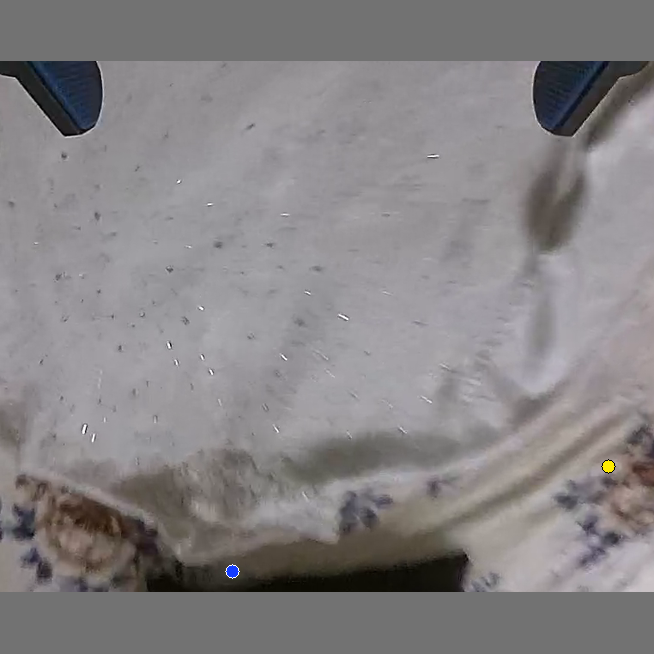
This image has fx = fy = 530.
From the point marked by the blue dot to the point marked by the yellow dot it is 328 mm.
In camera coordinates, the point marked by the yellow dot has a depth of 403 mm.
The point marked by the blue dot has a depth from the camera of 378 mm.
